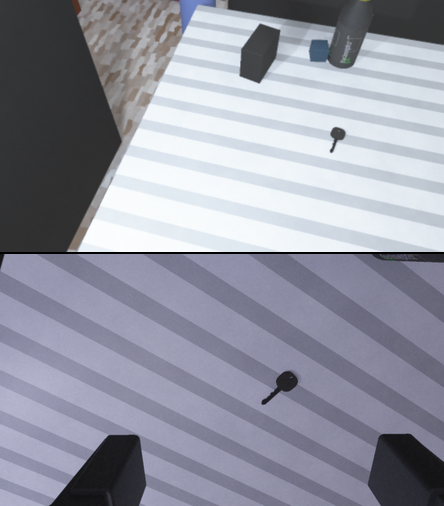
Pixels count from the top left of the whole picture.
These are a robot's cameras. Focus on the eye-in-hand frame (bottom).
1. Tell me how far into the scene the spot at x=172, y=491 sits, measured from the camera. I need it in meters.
Approx. 0.420 meters.
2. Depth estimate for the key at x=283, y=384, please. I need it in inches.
Approx. 13.7 inches.
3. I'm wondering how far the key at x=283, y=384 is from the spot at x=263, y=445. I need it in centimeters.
Approx. 9.4 centimeters.
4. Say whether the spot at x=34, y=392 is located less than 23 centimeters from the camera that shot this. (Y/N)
N.
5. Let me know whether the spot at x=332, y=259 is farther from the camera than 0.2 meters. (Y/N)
Y.
